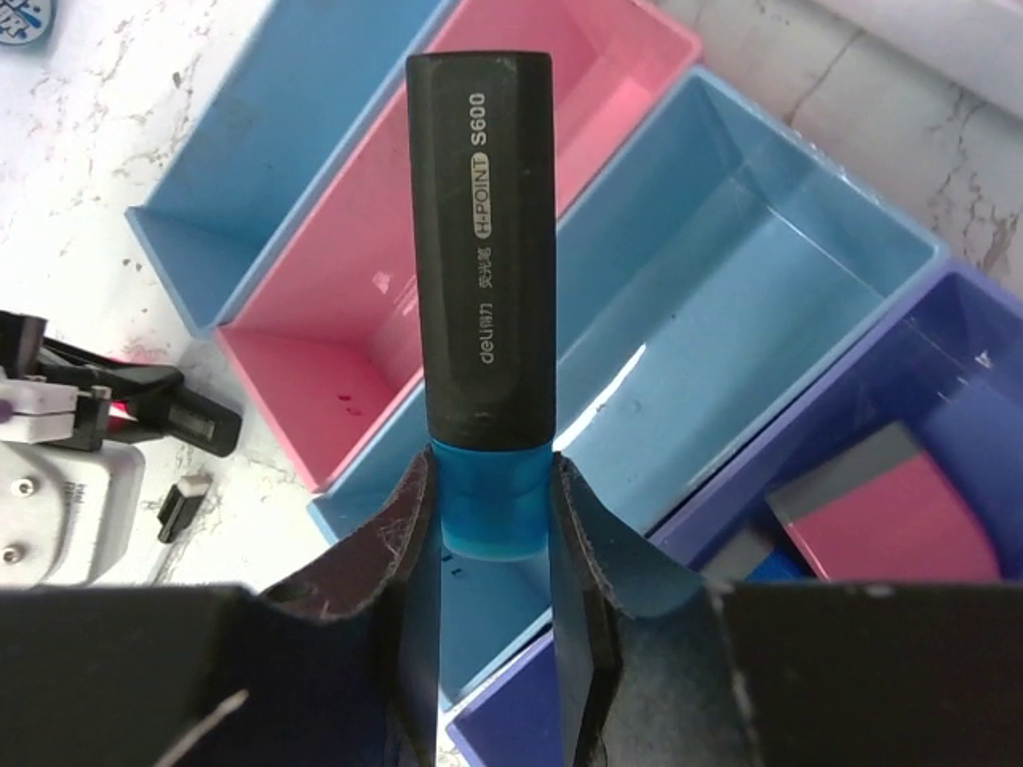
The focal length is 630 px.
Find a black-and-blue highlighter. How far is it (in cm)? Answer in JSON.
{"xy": [481, 107], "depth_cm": 9.8}
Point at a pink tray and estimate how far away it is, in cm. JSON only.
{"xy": [322, 344], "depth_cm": 25.8}
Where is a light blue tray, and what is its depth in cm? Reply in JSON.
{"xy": [726, 262], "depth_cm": 21.4}
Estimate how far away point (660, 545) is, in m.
0.152
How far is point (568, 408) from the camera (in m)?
0.238
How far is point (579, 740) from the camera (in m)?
0.080
